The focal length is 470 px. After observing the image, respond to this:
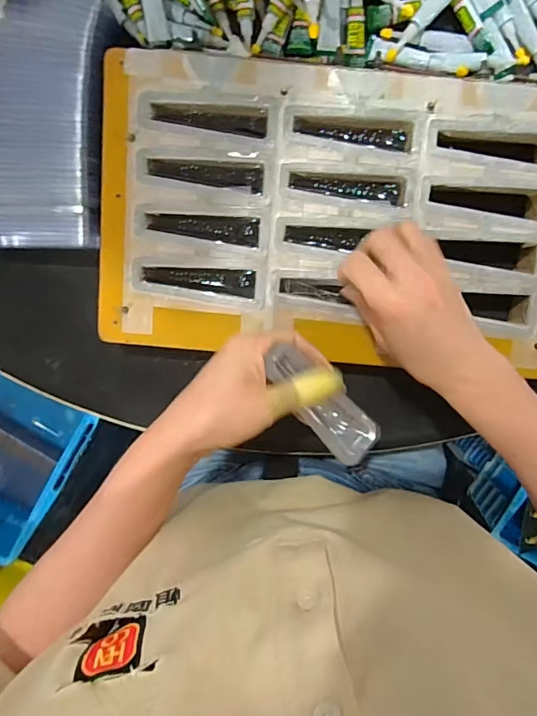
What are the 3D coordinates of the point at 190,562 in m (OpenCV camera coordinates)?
(-0.042, 0.112, 0.268)

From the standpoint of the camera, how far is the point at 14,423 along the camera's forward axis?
734mm

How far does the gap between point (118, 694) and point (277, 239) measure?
11.62 inches

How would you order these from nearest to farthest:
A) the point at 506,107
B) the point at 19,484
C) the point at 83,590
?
the point at 83,590 < the point at 506,107 < the point at 19,484

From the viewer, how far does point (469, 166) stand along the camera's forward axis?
35.2 cm

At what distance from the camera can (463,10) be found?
1.131ft

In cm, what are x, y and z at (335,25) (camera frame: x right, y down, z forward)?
(5.4, -26.4, 35.5)

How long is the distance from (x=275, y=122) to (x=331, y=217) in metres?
0.084

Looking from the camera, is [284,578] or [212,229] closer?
[284,578]

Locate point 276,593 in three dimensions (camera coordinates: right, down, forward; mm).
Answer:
(5, 115, 237)

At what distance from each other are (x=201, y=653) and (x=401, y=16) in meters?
0.444

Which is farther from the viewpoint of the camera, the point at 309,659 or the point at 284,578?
the point at 284,578

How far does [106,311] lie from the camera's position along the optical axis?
392 mm

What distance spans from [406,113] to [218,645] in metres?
0.364

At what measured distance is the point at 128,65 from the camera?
353 mm

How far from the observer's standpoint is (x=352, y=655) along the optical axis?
0.687ft

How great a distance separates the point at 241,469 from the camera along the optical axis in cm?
49.1

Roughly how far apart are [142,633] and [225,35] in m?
0.415

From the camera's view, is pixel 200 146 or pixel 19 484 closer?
pixel 200 146

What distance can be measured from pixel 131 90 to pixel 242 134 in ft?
0.293

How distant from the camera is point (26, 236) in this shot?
413mm

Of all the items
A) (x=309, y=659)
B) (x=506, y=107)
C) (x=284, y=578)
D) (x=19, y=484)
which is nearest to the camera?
(x=309, y=659)

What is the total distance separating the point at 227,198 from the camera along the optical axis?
37.3 cm
